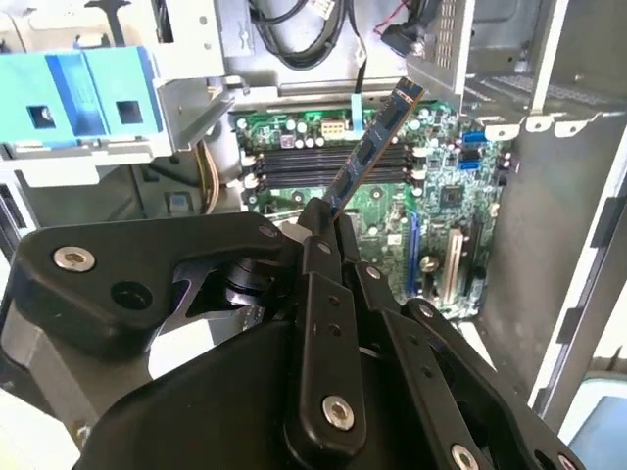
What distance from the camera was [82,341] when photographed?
6.4 cm

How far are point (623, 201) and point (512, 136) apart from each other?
70 millimetres

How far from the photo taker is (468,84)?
0.938 ft

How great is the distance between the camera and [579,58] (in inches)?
10.03

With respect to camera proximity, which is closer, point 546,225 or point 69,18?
point 69,18

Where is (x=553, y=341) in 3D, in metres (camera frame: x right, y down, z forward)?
(0.162, 0.072, 0.259)

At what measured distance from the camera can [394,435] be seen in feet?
0.231

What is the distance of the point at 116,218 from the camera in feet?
1.107

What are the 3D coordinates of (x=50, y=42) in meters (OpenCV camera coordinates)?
(-0.121, -0.089, 0.177)

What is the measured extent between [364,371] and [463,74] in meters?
0.171

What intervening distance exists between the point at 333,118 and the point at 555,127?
0.594 feet

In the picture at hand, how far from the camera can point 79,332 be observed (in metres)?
0.064

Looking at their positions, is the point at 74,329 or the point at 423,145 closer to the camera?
the point at 74,329

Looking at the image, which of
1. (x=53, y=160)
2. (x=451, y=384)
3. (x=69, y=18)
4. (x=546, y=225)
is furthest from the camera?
(x=546, y=225)

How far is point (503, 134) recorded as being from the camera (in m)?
0.198

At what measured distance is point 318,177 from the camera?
14.04 inches

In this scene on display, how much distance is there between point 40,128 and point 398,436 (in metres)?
0.209

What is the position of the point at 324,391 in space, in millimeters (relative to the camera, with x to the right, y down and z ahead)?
(2, 26, 65)

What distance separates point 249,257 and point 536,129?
17.1 centimetres

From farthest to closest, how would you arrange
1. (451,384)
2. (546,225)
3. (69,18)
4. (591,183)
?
(546,225) → (591,183) → (69,18) → (451,384)

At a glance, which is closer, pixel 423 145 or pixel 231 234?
pixel 231 234

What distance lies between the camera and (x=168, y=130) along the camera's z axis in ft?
0.651

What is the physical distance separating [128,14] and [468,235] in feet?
1.109
